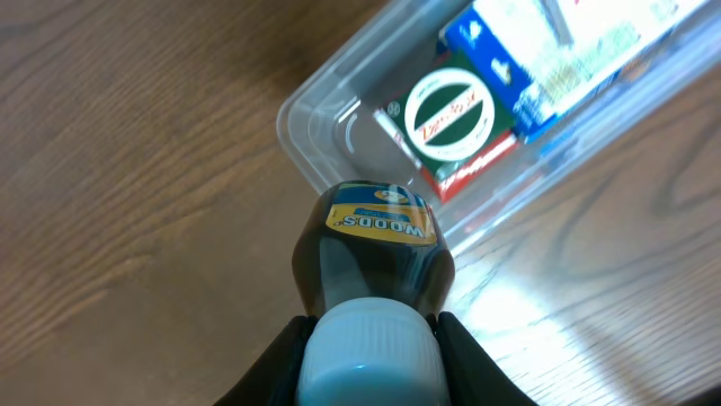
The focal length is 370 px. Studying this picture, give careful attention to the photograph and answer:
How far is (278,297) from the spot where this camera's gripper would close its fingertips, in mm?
256

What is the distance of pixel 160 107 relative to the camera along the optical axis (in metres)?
0.323

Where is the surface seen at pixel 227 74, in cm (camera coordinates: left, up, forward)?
(11.7, 11.1, 31.3)

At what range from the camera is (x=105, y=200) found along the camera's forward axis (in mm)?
341

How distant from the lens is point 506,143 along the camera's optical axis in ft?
0.836

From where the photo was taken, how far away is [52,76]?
0.331 metres

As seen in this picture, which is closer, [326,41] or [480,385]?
[480,385]

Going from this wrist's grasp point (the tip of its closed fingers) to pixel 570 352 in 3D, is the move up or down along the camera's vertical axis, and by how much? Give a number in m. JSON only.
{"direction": "down", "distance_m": 0.094}

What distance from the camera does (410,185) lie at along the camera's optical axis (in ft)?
1.007

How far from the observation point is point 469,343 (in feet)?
0.245

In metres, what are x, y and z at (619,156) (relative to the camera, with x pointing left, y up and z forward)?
(-0.202, 0.038, 0.286)

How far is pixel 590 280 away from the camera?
0.988 feet

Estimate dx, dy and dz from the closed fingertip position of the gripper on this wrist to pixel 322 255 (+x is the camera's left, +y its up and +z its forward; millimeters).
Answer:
(11, 19, 10)

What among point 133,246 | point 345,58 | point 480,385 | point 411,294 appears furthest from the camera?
point 133,246

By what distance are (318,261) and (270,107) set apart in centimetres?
23.9

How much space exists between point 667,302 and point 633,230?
0.222ft

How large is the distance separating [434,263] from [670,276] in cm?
30.0

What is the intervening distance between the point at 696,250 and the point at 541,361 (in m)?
0.152

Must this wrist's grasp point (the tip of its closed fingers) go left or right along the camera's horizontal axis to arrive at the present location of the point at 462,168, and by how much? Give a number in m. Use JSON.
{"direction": "right", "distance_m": 0.069}

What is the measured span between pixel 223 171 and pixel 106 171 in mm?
116

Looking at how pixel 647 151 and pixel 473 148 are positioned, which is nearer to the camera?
pixel 473 148

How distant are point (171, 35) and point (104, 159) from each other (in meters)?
0.130

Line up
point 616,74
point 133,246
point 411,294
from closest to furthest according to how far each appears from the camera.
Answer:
point 411,294, point 616,74, point 133,246

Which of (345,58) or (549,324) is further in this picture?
(549,324)

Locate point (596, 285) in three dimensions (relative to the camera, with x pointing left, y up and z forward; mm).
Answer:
(-194, -68, 301)

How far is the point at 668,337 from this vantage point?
11.85 inches

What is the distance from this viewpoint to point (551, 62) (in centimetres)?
25.4
